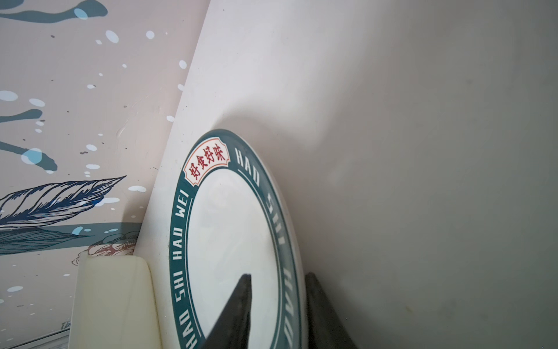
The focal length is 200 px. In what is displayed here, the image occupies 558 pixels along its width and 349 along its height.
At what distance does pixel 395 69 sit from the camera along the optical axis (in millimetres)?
74

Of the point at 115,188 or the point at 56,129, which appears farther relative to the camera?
the point at 115,188

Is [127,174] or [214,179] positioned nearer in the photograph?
[214,179]

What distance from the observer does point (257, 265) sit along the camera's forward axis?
0.12 meters

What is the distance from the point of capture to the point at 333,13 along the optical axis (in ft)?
0.31

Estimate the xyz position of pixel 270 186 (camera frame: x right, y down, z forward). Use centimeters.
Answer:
(-0.4, 0.7, 9.8)

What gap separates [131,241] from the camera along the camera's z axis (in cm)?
47.3

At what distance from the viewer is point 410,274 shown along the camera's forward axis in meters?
0.07

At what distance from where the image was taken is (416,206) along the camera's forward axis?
0.220ft

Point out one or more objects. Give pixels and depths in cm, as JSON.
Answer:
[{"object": "flat white speckled countertop", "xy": [392, 151], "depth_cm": 7.3}]

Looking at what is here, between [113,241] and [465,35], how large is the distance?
618mm

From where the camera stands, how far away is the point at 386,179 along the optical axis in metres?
0.07

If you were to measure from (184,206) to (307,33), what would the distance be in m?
0.18

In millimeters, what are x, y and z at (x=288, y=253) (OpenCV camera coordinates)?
(5, 34, 88)

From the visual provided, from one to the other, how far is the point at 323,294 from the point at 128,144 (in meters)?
0.34

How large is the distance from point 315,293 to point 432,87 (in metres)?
0.08

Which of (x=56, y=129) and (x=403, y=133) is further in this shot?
(x=56, y=129)

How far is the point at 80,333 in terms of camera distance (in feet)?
0.74
